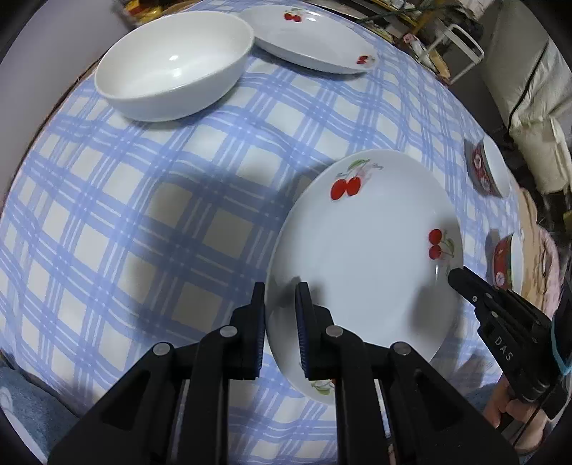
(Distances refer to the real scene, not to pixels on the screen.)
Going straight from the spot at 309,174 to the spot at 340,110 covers 9 cm.
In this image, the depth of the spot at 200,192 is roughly 15 cm.
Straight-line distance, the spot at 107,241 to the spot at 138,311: 6 cm.
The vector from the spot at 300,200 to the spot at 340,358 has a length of 8 cm.
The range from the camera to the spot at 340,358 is 6 cm.
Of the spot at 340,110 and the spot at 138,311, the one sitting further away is the spot at 340,110.
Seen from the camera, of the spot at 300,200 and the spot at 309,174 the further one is the spot at 309,174.
